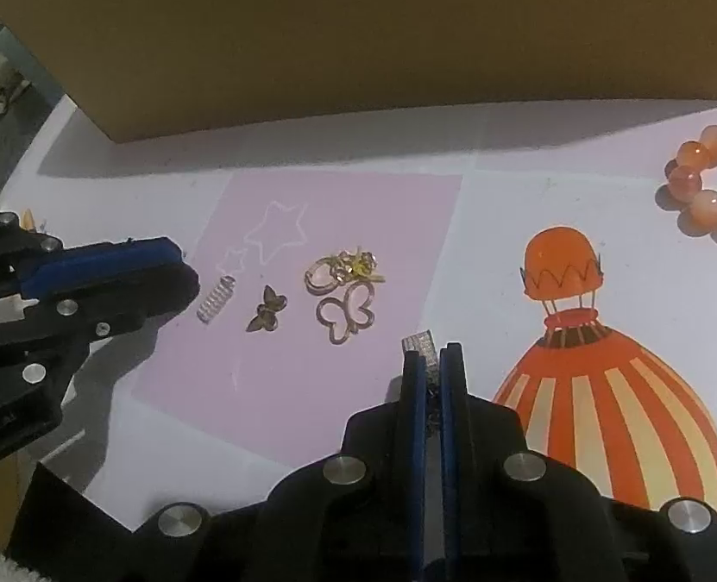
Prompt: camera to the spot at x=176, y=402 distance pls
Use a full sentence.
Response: Seen from the camera, the spot at x=176, y=402 lies at a depth of 16.4 centimetres.

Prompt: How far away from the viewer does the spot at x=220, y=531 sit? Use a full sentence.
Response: The spot at x=220, y=531 lies at roughly 7.5 centimetres from the camera.

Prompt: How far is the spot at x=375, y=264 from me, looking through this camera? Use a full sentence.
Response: Along the camera's viewing axis, the spot at x=375, y=264 is 15.5 centimetres out.

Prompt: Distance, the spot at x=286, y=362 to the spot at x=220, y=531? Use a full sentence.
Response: A straight line from the spot at x=286, y=362 to the spot at x=220, y=531 would be 8.0 centimetres long.

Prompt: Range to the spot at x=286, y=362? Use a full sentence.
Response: The spot at x=286, y=362 lies at roughly 15.3 centimetres from the camera.

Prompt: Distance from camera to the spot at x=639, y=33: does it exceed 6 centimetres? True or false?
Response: true

